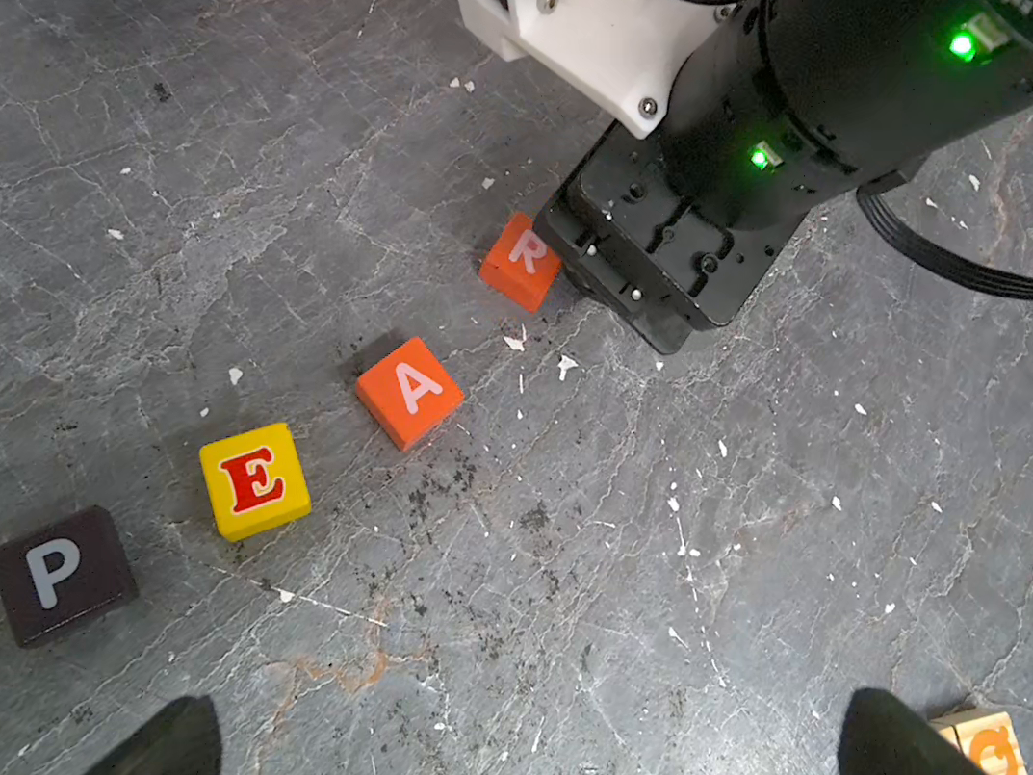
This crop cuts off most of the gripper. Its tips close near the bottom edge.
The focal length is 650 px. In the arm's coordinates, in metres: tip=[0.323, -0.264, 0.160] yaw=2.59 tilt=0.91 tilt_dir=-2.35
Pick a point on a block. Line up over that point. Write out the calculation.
Block: at (409, 393)
Spot straight below the gripper: (415, 700)
Offset right in the picture: about -0.012 m
Offset up in the picture: about 0.100 m
Picture right, in the arm's axes = (cos(yaw), sin(yaw)) = (cos(2.59), sin(2.59)) = (-0.852, 0.524)
Picture up, in the arm's axes = (-sin(yaw), cos(yaw)) = (-0.524, -0.852)
Move = offset right * picture right + offset up * picture up = -0.012 * (-0.852, 0.524) + 0.100 * (-0.524, -0.852) = (-0.042, -0.091) m
Goal = tip + move = (0.323, -0.264) + (-0.042, -0.091) = (0.281, -0.355) m
Distance to move = sqrt((-0.042)^2 + (-0.091)^2) = 0.100 m
Lined up before moving (within 0.02 m)? 0.100 >= 0.02, so no
